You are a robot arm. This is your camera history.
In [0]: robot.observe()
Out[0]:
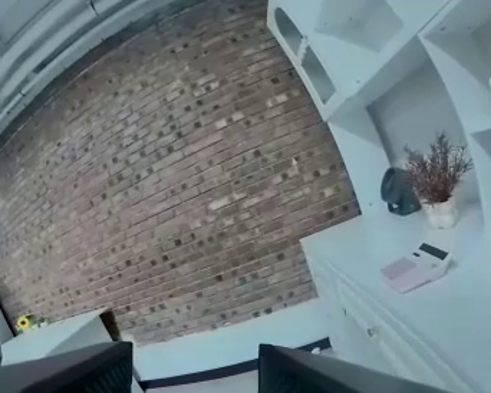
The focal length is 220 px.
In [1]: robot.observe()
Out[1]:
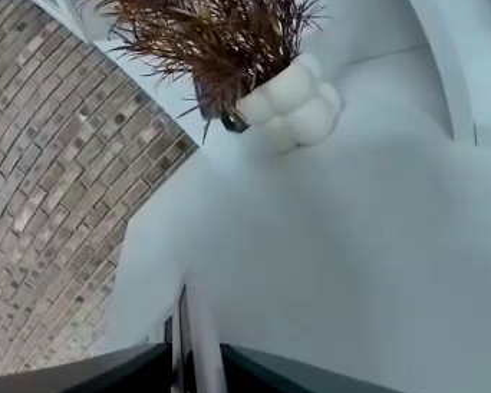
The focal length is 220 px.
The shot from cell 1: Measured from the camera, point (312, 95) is 21 cm away.
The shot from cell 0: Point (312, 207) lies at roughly 125 cm from the camera.
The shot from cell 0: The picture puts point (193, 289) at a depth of 123 cm.
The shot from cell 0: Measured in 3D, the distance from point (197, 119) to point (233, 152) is 29 cm.
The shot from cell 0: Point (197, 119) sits 126 cm from the camera.
